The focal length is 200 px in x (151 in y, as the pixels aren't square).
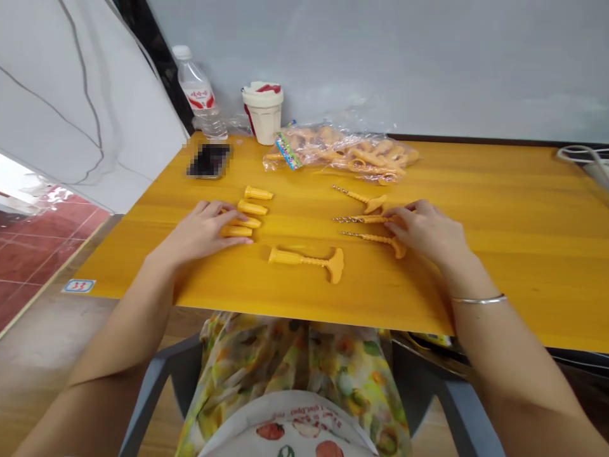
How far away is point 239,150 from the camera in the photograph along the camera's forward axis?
51.3cm

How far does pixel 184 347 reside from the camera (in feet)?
1.430

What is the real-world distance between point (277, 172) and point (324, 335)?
1.660 feet

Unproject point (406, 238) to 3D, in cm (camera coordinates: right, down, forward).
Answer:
(15.3, 2.0, 31.7)

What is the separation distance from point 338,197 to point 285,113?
0.349m

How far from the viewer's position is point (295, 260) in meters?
0.317

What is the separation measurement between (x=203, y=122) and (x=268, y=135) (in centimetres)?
17.2

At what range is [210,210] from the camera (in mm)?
292

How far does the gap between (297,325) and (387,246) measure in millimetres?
332

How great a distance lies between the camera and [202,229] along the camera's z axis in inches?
10.37

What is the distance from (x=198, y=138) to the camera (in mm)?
541

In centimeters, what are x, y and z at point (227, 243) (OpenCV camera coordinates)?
(-11.8, 2.9, 29.5)

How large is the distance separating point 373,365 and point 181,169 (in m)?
0.699

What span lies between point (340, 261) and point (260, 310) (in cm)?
15.7

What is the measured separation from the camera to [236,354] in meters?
0.408

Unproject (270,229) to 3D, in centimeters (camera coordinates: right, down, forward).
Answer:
(-6.5, 0.2, 36.9)

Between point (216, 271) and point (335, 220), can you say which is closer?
point (216, 271)

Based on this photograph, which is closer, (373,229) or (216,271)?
(216,271)

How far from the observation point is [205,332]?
507mm

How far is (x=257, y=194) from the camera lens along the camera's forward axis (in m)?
0.398
